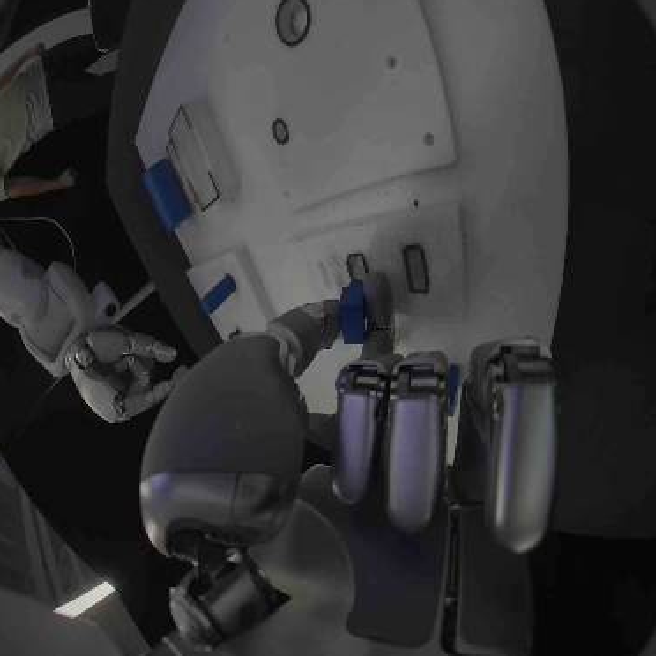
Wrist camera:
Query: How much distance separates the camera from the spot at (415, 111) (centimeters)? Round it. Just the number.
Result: 8
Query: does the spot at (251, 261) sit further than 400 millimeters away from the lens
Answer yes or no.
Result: no
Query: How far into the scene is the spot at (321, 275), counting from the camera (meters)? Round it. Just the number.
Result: 0.17
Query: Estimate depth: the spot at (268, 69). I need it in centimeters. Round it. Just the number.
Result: 10
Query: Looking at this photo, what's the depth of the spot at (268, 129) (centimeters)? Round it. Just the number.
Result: 12
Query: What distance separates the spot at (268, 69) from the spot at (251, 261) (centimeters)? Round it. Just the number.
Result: 14
